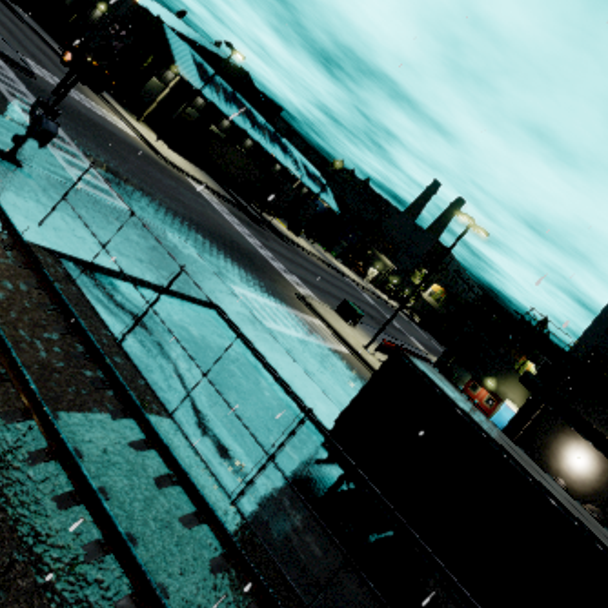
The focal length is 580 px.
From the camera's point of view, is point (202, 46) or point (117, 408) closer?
point (117, 408)

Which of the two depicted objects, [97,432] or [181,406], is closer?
[97,432]

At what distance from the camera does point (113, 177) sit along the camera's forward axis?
26174 millimetres

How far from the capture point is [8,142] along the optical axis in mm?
19183

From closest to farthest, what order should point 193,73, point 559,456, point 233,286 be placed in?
point 233,286
point 559,456
point 193,73

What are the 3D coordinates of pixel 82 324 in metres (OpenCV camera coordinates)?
(-4.17, 0.28, 11.64)

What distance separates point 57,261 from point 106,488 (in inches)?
279

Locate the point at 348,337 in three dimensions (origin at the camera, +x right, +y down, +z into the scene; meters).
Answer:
(2.69, 1.69, 34.76)

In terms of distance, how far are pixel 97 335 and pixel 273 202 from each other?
39968mm

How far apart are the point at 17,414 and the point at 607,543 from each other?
10735mm

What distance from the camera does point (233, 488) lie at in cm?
1173

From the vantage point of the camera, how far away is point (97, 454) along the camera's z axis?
9278 mm

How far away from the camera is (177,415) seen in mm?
12383

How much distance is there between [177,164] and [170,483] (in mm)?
37302

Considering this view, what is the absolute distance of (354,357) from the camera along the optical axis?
106 ft

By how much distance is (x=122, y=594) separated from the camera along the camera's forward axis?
7601mm

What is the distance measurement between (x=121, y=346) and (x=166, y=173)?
2764 centimetres

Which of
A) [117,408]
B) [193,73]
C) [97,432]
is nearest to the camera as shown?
[97,432]

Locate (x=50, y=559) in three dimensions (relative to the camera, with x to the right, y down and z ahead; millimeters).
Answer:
(-2804, 2750, 7352)

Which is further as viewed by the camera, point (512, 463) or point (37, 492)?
point (512, 463)

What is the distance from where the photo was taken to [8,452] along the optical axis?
8.14 meters

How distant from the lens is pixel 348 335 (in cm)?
3531

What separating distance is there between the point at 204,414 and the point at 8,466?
6.78 m
